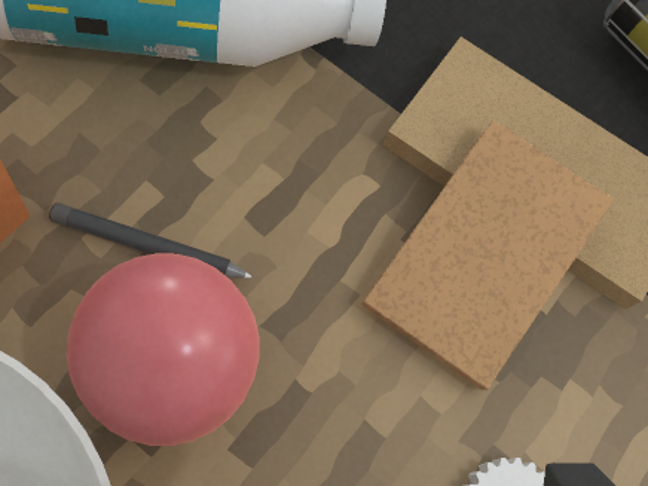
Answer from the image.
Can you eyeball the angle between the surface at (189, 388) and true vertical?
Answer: 53°
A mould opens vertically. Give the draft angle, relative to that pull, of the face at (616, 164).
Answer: 90°
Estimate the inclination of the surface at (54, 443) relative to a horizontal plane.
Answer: 53°
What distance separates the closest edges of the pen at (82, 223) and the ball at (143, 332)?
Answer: 1.6 cm
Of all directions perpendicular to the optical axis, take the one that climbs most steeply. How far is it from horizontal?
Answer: 23°
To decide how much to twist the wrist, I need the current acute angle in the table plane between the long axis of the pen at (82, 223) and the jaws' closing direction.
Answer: 19°
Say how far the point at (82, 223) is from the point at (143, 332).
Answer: 8.8 cm
